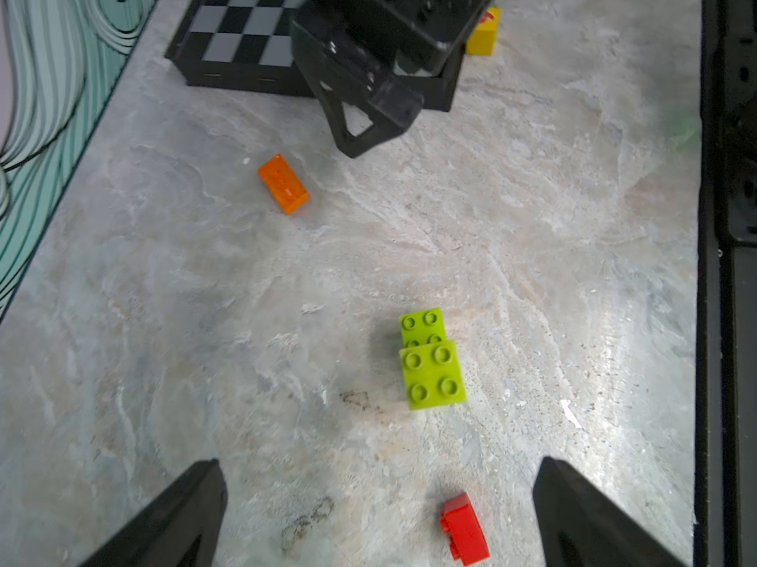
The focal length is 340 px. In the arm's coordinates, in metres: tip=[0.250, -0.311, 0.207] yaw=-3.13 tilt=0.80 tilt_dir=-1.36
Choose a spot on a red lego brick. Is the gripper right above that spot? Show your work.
Red lego brick: pixel (458, 520)
Where the gripper would land: (426, 425)
Offset right in the picture ≈ 0.021 m
Offset up in the picture ≈ -0.056 m
Picture right, in the arm's axes = (cos(yaw), sin(yaw)) = (cos(-3.13), sin(-3.13)) = (-1.000, -0.012)
Picture up, in the arm's axes = (-sin(yaw), cos(yaw)) = (0.012, -1.000)
Move = offset right · picture right + offset up · picture up = 0.021 · (-1.000, -0.012) + (-0.056) · (0.012, -1.000) = (-0.022, 0.056) m
Goal = tip + move = (0.250, -0.311) + (-0.022, 0.056) = (0.228, -0.255) m
Length of the move = √((-0.022)² + 0.056²) = 0.060 m
Lined up (within 0.02 m)? 0.060 ≥ 0.02, so no
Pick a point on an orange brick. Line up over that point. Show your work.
Orange brick: pixel (290, 193)
Where the gripper would land: (426, 425)
Offset right in the picture ≈ -0.132 m
Offset up in the picture ≈ 0.217 m
Picture right, in the arm's axes = (cos(yaw), sin(yaw)) = (cos(-3.13), sin(-3.13)) = (-1.000, -0.012)
Picture up, in the arm's axes = (-sin(yaw), cos(yaw)) = (0.012, -1.000)
Move = offset right · picture right + offset up · picture up = -0.132 · (-1.000, -0.012) + 0.217 · (0.012, -1.000) = (0.135, -0.215) m
Goal = tip + move = (0.250, -0.311) + (0.135, -0.215) = (0.385, -0.526) m
Length of the move = √(0.135² + (-0.215)²) = 0.254 m
Lined up before the move (within 0.02 m)? 0.254 ≥ 0.02, so no
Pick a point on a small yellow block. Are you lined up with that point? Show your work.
Small yellow block: pixel (478, 48)
Where the gripper would land: (426, 425)
Offset right in the picture ≈ 0.076 m
Offset up in the picture ≈ 0.362 m
Picture right, in the arm's axes = (cos(yaw), sin(yaw)) = (cos(-3.13), sin(-3.13)) = (-1.000, -0.012)
Picture up, in the arm's axes = (-sin(yaw), cos(yaw)) = (0.012, -1.000)
Move = offset right · picture right + offset up · picture up = 0.076 · (-1.000, -0.012) + 0.362 · (0.012, -1.000) = (-0.072, -0.363) m
Goal = tip + move = (0.250, -0.311) + (-0.072, -0.363) = (0.178, -0.674) m
Length of the move = √((-0.072)² + (-0.363)²) = 0.370 m
Lined up (within 0.02 m)? 0.370 ≥ 0.02, so no
